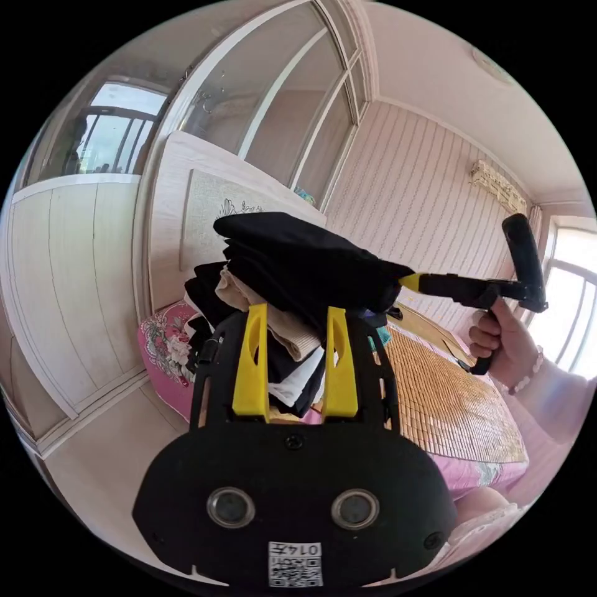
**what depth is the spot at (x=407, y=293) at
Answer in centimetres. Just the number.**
217.4

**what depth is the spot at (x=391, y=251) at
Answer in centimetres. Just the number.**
214.5

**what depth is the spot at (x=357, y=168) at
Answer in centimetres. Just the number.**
195.1

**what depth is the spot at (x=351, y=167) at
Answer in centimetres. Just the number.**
197.1

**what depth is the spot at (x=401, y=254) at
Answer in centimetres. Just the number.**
210.0

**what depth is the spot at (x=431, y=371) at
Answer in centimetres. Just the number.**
87.7

